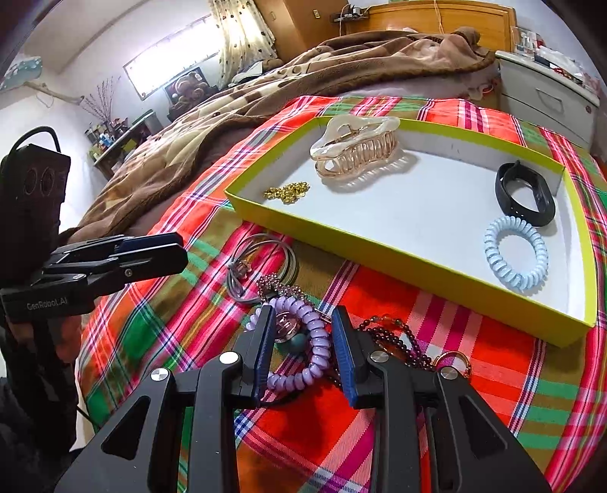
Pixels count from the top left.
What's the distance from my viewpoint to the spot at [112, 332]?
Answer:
Somewhere near 181 millimeters.
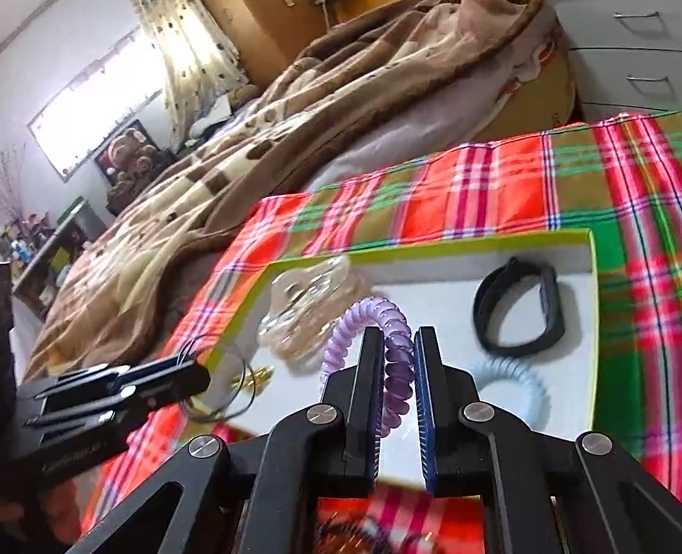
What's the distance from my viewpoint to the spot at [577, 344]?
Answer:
Somewhere near 176 millimeters.
